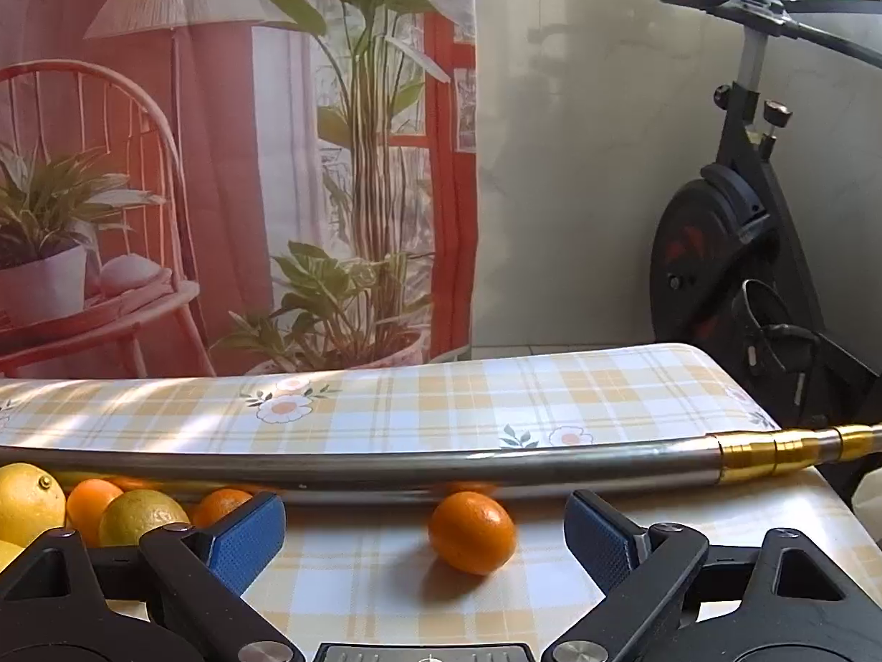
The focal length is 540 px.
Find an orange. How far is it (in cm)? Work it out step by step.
Location: (470, 526)
Edge pixels: (445, 560), (500, 504)
Apparent size = sqrt((500 - 445)^2 + (560 - 504)^2) = 78 px
Physical size: about 3.4 cm
Distance = focal length * physical size / apparent size = 540 * 3.4 / 78 = 23.5 cm
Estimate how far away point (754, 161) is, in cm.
76.5
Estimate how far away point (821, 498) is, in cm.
24.8
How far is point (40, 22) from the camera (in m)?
0.40
